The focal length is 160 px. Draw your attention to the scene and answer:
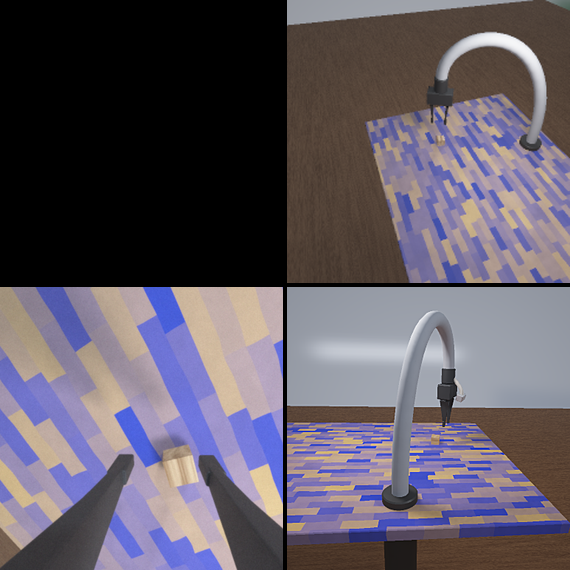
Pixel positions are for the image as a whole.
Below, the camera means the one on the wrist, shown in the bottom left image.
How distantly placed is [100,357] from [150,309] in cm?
7.1

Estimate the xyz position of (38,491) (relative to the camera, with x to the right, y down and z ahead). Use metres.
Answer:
(-0.137, 0.086, 0.241)

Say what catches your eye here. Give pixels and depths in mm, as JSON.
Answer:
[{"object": "block", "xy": [179, 466], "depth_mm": 164}]

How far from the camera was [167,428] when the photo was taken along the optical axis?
7.42 inches

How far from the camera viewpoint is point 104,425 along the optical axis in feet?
0.659

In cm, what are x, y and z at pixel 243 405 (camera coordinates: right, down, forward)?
(11.6, -2.6, 16.7)

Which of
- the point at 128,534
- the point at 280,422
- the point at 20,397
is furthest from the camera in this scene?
the point at 128,534

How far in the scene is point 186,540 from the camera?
0.739ft

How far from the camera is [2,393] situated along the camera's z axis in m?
0.211

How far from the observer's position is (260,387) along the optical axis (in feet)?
0.523

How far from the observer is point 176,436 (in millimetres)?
189

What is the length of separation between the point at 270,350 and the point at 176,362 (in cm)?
9.8

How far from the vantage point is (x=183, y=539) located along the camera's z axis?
225mm

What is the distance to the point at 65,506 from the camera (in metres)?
0.240

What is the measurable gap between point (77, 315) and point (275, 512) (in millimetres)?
335

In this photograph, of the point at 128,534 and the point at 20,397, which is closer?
the point at 20,397

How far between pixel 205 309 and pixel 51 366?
173 mm
